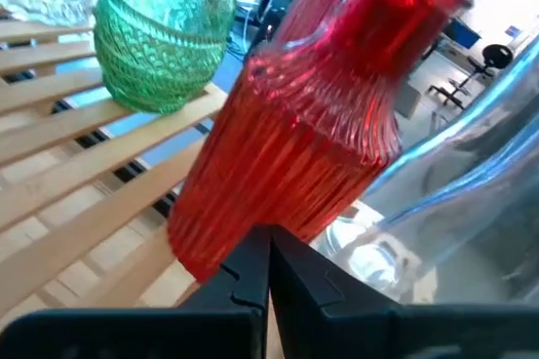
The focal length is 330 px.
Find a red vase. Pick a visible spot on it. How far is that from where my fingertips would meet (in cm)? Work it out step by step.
Where the fingertips would meet: pixel (272, 237), depth ≈ 10.9 cm
Red vase: pixel (301, 145), depth ≈ 9.1 cm
Forward = object depth - fingertip depth = 9.1 - 10.9 = -1.8 cm
Right of the fingertips ≈ 0.6 cm
Down from the fingertips ≈ -2.8 cm
Straight-line distance = sqrt(forward^2 + right^2 + down^2) = sqrt((-1.8)^2 + 0.6^2 + (-2.8)^2) = 3.4 cm
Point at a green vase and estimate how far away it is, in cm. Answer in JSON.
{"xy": [162, 33], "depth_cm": 16.1}
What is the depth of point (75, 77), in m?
0.194
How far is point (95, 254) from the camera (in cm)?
13.5
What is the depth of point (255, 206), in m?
0.108
